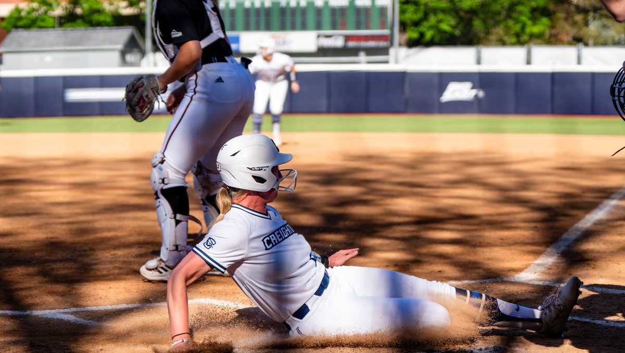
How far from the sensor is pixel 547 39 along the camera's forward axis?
5784cm

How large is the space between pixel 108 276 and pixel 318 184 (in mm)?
5209

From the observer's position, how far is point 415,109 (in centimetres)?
2575

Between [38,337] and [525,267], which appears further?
[525,267]

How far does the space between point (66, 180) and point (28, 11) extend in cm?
5574

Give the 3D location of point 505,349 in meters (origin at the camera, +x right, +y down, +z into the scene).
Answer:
(0.95, 0.85, 3.82)

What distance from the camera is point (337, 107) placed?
26.0m

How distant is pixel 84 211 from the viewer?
8438 mm

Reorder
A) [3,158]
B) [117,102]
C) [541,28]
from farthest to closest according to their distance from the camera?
[541,28] → [117,102] → [3,158]

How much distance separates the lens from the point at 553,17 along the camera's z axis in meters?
60.1

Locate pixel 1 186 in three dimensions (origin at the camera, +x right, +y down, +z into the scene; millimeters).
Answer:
(-4181, 137, 10461)

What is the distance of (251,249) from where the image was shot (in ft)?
12.1

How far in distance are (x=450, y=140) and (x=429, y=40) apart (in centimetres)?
4364

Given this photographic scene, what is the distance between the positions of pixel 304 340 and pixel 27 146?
1373 centimetres

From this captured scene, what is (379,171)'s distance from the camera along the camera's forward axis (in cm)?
1193

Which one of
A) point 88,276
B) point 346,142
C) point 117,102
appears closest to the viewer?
point 88,276

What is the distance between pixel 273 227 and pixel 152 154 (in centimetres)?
1088

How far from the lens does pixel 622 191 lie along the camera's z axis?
9.46 m

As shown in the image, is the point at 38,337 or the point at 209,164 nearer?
the point at 38,337

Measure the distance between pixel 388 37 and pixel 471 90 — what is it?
12.1m

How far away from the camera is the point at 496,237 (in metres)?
6.88

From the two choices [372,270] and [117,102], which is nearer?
[372,270]

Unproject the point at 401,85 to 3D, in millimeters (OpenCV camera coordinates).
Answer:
(2931, -3000, 25656)
